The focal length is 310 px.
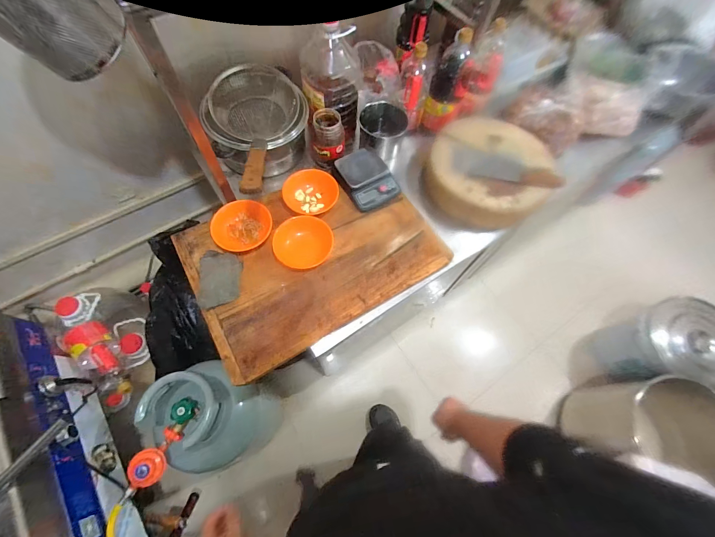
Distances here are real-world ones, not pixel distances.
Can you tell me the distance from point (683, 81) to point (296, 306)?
1.92 metres

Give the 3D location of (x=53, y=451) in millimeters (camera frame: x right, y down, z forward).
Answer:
(-739, 445, 750)

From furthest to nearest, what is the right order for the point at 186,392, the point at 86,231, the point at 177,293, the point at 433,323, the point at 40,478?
the point at 433,323, the point at 86,231, the point at 177,293, the point at 186,392, the point at 40,478

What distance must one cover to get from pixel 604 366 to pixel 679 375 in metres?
0.38

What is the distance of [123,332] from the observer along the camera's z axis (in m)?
1.09

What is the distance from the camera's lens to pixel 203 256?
807 millimetres

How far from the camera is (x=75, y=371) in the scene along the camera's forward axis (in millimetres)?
1022

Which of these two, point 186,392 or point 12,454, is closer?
point 12,454

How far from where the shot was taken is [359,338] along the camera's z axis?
162.8 centimetres

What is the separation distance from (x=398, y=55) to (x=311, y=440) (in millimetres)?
1695

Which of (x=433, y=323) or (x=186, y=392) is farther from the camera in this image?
(x=433, y=323)

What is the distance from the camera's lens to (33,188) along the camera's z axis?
1.14 metres

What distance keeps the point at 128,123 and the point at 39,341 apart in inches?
29.01

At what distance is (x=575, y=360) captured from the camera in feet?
5.49

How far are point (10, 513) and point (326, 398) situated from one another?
1107 millimetres

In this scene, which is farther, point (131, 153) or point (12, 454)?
point (131, 153)

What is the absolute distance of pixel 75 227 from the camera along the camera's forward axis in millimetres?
1246

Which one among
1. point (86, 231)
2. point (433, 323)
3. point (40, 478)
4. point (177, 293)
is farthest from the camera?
point (433, 323)

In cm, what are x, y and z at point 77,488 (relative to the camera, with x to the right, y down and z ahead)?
(-70.1, 55.0, 77.1)

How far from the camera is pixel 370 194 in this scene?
90.7 centimetres

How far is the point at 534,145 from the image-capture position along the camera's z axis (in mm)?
912

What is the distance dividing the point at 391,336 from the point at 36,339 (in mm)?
1364

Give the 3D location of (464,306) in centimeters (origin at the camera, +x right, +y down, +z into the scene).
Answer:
(62.9, 22.5, 181.8)
